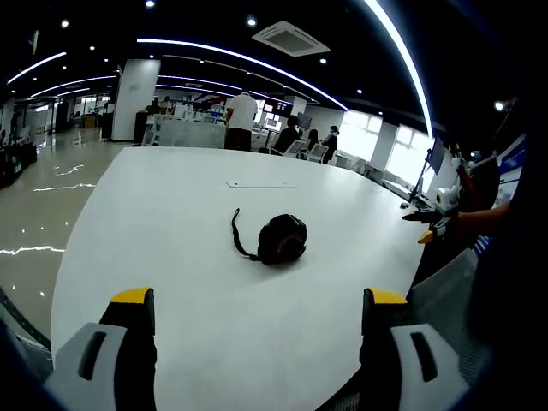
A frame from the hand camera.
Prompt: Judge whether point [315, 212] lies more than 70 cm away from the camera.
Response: no

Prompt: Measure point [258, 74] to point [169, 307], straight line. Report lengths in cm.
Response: 634.8 cm

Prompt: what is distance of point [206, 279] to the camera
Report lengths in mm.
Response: 251 mm

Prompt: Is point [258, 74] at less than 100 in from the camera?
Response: no

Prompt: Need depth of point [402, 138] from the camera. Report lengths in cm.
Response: 450.4 cm

